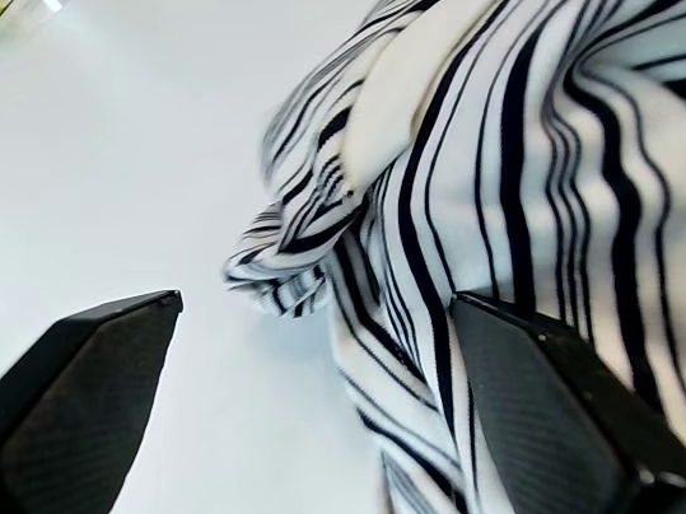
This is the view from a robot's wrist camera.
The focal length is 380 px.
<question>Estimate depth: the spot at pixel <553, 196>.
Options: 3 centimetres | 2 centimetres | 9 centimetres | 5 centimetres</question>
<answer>9 centimetres</answer>
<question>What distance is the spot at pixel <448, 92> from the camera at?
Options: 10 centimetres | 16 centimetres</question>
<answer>10 centimetres</answer>
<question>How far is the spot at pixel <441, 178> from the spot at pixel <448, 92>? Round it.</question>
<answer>2 centimetres.</answer>
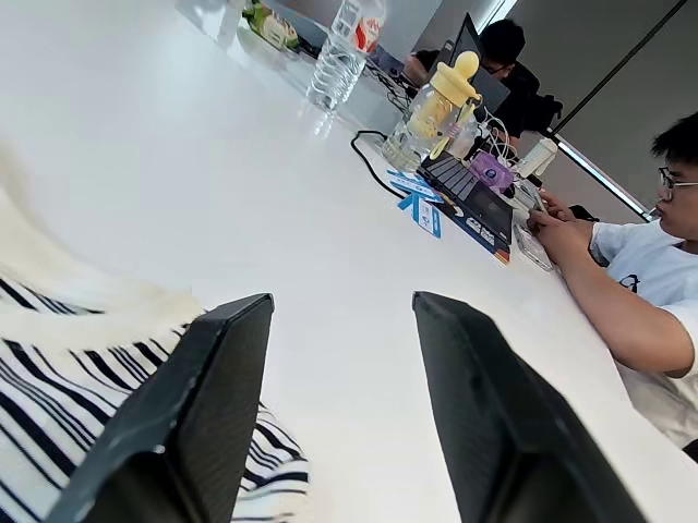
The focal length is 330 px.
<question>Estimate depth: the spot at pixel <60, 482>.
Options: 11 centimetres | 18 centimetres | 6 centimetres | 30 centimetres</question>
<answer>11 centimetres</answer>
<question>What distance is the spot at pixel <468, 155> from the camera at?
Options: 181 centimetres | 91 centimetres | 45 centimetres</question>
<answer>91 centimetres</answer>
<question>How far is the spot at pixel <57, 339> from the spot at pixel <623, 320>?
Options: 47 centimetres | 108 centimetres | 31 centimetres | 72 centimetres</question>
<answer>72 centimetres</answer>
